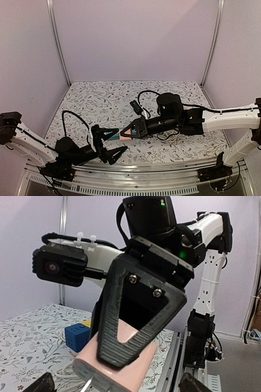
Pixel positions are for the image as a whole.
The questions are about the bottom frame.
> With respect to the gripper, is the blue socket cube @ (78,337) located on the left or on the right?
Left, no doubt.
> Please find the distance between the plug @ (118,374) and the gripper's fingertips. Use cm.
Close to 1.7 centimetres.
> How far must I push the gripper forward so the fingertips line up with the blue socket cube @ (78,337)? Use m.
The blue socket cube @ (78,337): 0.285 metres.
